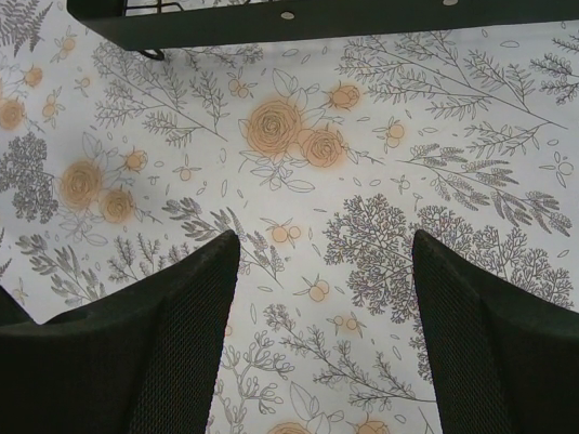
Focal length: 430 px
[request] For alignment with the flowered table cover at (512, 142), is a left correction of the hand required?
[reply] No.
[request] Along the gripper's pointing direction, would the flowered table cover lie beyond a 0.05 metres advance?
[reply] Yes.
